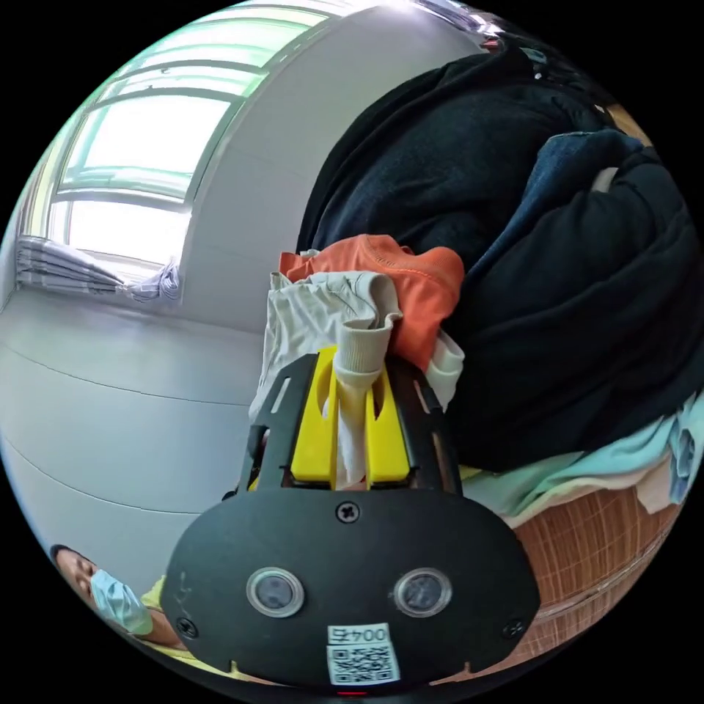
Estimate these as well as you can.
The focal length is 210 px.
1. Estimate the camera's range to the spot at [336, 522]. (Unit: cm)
4.3 cm
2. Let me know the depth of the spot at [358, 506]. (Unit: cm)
4.7 cm
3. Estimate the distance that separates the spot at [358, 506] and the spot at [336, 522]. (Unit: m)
0.008 m
